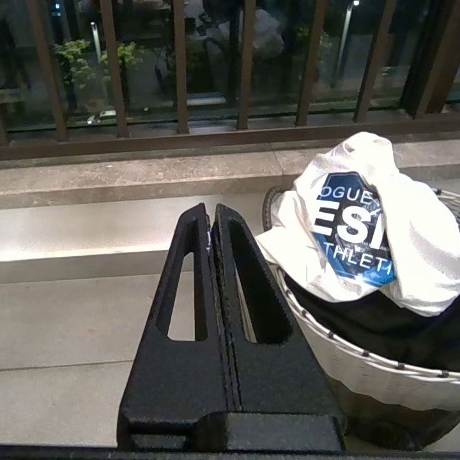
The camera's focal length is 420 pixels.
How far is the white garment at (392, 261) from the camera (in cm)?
54.4
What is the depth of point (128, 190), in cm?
86.4
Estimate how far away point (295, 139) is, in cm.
90.2
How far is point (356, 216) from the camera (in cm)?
53.1
